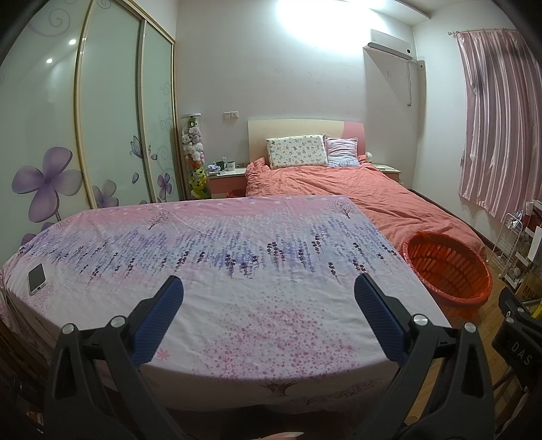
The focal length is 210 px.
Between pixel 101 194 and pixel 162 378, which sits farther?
pixel 101 194

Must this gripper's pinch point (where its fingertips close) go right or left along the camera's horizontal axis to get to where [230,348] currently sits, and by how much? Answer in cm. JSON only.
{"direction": "left", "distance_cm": 4.9}

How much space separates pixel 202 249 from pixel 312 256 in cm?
22.7

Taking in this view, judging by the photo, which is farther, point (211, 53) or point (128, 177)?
point (211, 53)

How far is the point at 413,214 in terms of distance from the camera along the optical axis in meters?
1.111

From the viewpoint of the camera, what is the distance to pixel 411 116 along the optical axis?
2.288 m

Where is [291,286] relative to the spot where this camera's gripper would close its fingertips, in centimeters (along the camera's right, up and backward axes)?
(3.6, -7.1, -19.3)

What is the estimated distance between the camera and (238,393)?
18.8cm

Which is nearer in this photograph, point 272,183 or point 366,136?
point 272,183

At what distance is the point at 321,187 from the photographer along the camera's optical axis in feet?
5.326

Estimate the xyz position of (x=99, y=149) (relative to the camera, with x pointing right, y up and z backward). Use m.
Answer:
(-1.061, 0.452, -0.919)

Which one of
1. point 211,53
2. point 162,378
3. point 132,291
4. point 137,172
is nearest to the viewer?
point 162,378

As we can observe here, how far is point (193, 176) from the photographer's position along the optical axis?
228.9cm

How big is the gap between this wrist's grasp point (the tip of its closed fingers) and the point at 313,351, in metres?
0.159

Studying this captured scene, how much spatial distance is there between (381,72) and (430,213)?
224.0cm

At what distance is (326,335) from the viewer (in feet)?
0.771

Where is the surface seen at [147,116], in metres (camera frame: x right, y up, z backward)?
(-1.096, 0.947, -1.468)

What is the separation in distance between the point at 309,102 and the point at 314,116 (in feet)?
0.610

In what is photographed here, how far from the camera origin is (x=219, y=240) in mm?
462

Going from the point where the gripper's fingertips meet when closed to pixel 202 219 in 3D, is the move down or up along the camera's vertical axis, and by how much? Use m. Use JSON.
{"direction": "up", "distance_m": 0.041}

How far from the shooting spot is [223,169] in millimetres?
2328

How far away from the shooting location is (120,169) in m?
1.183

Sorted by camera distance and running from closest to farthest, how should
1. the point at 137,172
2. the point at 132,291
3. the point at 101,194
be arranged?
the point at 132,291 → the point at 101,194 → the point at 137,172

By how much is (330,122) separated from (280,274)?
2.427 metres

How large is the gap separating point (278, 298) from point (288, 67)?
260.4cm

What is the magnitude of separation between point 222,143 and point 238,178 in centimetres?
55.8

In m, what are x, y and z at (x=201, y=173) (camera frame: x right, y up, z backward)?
(-0.797, 0.567, -2.319)
